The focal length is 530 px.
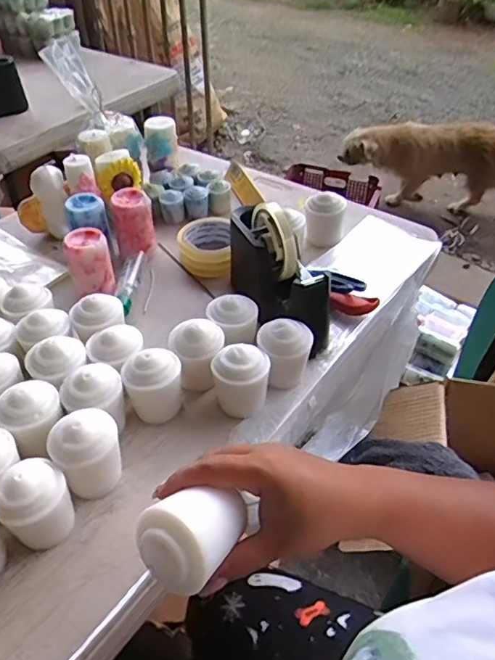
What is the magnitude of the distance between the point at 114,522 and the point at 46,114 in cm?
105.2

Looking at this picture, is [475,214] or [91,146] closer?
[91,146]

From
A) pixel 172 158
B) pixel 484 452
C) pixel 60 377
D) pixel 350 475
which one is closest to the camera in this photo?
pixel 350 475

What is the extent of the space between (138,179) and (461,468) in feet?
2.005

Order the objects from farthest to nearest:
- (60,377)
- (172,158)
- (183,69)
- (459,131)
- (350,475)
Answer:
(183,69) > (459,131) > (172,158) > (60,377) > (350,475)

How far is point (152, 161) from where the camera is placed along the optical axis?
34.58 inches

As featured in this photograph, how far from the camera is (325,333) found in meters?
0.604

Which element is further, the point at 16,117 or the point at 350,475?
the point at 16,117

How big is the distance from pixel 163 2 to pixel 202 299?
2.045m

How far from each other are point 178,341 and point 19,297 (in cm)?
20.5

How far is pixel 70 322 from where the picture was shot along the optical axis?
577mm

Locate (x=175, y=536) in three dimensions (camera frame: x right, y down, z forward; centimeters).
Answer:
(-4.3, 12.3, 31.3)

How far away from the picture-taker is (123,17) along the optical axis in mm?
2344

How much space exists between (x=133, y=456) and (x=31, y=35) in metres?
1.416

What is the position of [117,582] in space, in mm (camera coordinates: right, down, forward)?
(-103, 200, 416)

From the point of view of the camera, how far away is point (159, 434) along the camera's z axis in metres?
0.535

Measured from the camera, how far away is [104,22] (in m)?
2.380

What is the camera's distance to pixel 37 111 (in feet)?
3.965

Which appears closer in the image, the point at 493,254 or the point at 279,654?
the point at 279,654

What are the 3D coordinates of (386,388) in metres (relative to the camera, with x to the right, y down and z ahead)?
(0.199, 0.084, 0.758)

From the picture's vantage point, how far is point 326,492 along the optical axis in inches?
13.61

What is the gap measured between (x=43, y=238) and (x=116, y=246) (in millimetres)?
126

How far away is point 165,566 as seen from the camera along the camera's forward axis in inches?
12.25
